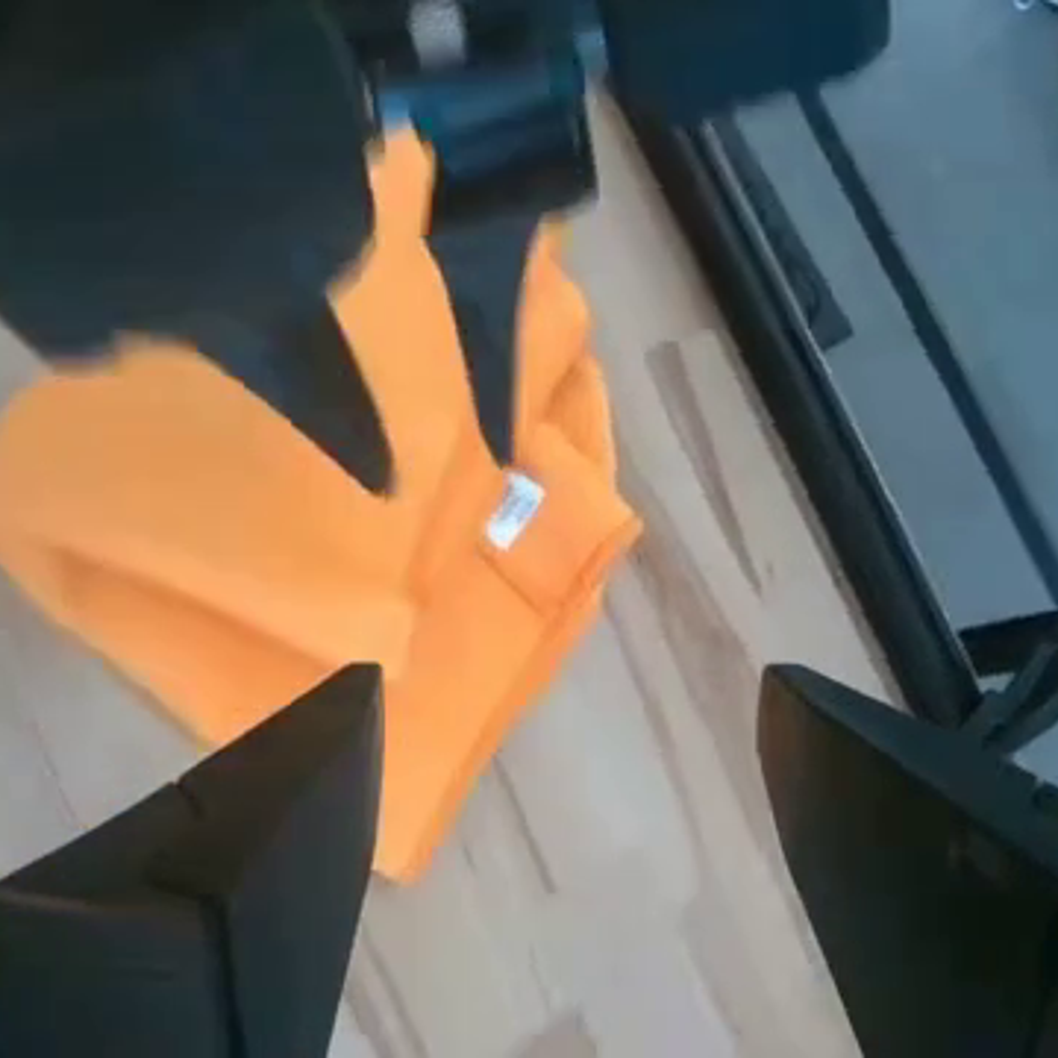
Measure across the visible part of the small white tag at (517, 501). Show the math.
True size ≈ 2.4 cm
Opposite edges: (497, 544), (529, 478)
Apparent size = √((529 − 497)² + (544 − 478)²) = 73 px
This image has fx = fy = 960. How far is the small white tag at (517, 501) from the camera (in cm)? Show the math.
Distance from the camera = focal length × true size ÷ apparent size = 960 × 2.4 ÷ 73 = 31.6 cm
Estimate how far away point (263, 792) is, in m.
0.072
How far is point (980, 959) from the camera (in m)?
0.067
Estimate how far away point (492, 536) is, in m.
0.299
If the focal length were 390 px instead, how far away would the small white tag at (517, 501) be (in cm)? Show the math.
Distance from the camera = focal length × true size ÷ apparent size = 390 × 2.4 ÷ 73 = 12.8 cm
